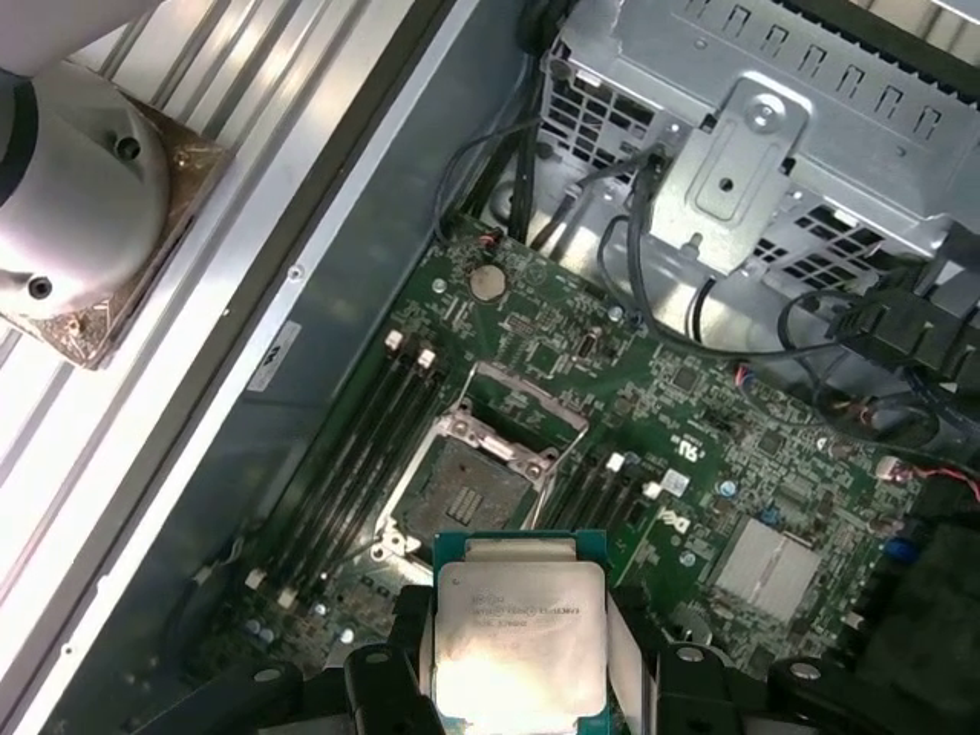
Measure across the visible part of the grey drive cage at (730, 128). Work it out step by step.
Real size ~ 19.1 cm
Edges: (555, 44), (945, 232)
Size in the image = sqrt((945 - 555)**2 + (232 - 44)**2) = 433 px
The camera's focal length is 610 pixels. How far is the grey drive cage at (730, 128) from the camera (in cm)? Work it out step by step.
Depth = focal length * real size / size in the image = 610 * 19.1 / 433 = 26.9 cm
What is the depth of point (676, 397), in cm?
33.9
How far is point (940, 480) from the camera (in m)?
0.32
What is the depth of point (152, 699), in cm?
26.9
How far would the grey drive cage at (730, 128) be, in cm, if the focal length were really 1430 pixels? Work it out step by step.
Depth = focal length * real size / size in the image = 1430 * 19.1 / 433 = 63.1 cm
